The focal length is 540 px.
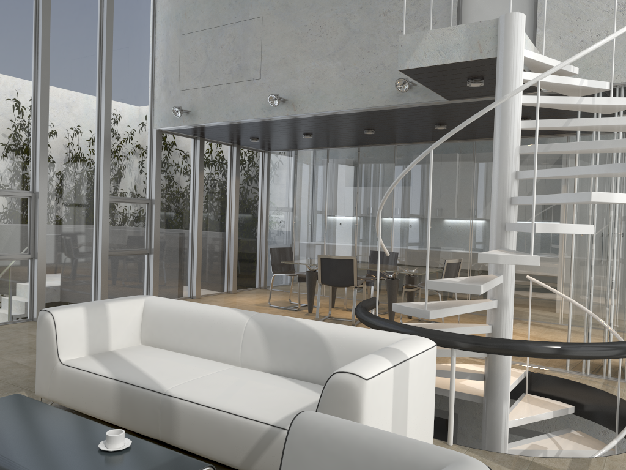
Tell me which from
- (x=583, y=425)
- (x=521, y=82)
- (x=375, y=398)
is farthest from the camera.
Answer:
(x=583, y=425)

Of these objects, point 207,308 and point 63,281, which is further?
point 63,281

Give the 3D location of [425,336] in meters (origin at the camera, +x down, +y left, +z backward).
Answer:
(0.64, -0.71, -3.45)

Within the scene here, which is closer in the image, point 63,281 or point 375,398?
point 375,398

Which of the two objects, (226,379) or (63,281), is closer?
(226,379)

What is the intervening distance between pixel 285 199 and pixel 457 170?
131 inches

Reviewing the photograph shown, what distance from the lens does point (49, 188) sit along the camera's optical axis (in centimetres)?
697

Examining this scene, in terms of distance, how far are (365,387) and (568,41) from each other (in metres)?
4.29

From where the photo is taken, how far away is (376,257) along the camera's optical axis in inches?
341

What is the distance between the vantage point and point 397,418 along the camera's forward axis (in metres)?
2.68

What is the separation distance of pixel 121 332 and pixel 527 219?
6062 millimetres

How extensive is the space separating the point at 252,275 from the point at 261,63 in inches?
179

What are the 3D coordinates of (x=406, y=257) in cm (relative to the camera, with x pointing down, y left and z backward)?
(37, -155, -899)

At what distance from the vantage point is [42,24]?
669 centimetres

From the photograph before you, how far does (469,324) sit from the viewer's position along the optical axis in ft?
13.9

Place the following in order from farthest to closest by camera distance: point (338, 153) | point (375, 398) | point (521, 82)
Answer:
point (338, 153)
point (521, 82)
point (375, 398)

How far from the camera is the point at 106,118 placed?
7509 millimetres

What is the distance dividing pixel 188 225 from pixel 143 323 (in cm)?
495

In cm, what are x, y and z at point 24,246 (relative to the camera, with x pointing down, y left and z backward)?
(14, 358, -674)

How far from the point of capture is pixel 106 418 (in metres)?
3.35

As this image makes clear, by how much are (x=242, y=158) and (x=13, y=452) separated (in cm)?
822

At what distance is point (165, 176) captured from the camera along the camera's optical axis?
8570 mm

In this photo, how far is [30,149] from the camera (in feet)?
22.1
